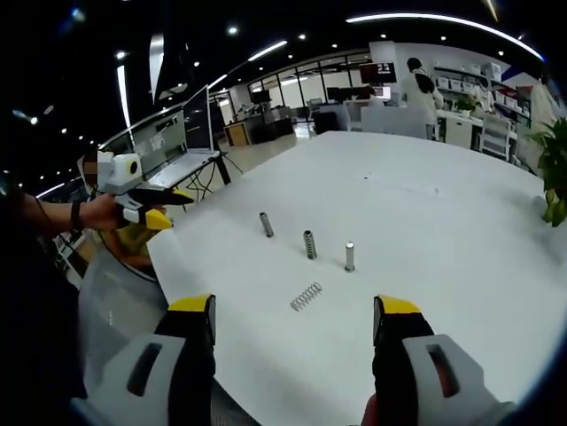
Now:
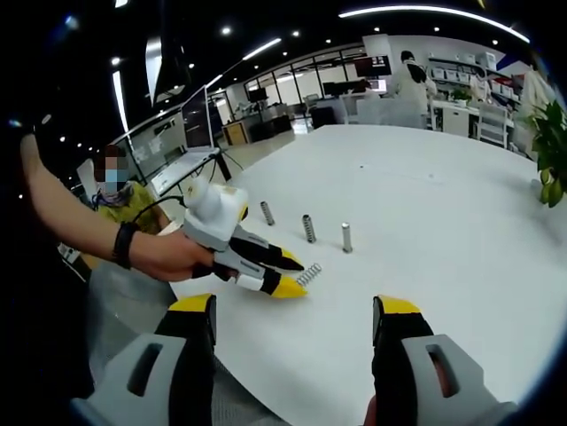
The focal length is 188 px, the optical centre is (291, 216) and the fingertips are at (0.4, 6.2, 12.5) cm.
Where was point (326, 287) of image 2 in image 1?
[325, 307]
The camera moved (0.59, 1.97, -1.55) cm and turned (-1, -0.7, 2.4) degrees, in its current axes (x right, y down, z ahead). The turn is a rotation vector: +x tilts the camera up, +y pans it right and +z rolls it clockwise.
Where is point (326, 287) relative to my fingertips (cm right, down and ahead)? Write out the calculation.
Same point in image 1: (325, 307)
Lens distortion: too large to triangulate
Depth ≈ 26.6 cm
Right of the camera ≈ 5.2 cm
Down from the camera ≈ 10.6 cm
Offset = (right, down, depth) - fingertips = (5.2, 10.6, 26.6) - (0.4, 6.2, 12.5) = (4.8, 4.4, 14.1) cm
If I closed now, would that point be between the fingertips? no
